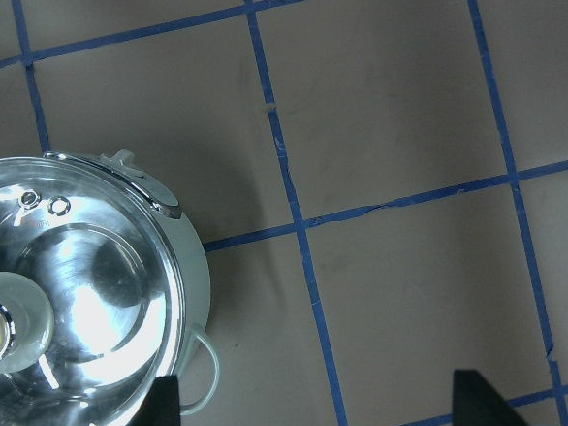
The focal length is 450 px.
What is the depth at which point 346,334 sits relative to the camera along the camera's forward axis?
0.481 meters

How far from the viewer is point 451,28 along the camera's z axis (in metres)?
0.488

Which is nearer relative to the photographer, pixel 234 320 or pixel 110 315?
pixel 110 315

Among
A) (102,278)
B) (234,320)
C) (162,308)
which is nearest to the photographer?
(162,308)

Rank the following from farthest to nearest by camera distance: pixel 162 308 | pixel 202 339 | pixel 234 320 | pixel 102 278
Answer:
pixel 234 320, pixel 102 278, pixel 162 308, pixel 202 339

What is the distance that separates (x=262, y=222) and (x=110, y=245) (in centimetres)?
15.4

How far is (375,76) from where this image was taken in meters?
0.485

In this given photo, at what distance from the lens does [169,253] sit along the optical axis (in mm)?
348

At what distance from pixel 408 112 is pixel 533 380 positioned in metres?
0.320

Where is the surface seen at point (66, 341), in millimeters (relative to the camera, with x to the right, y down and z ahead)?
(-199, 117, 408)

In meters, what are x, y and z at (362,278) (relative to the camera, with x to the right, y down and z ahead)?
(0.084, 0.071, 0.482)

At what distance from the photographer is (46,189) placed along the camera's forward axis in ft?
1.184

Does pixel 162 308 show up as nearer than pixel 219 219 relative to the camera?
Yes

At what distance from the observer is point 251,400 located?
477mm

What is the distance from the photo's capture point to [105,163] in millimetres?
362

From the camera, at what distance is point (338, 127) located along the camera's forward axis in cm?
48.3

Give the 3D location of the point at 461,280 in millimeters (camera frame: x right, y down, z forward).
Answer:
(191, 73, 485)

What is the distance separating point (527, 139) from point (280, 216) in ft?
0.915

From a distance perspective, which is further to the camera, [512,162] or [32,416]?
[512,162]

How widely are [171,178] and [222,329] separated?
0.557 ft

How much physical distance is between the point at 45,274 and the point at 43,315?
116 millimetres

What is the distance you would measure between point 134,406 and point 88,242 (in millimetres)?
150

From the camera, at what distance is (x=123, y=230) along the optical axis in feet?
1.281
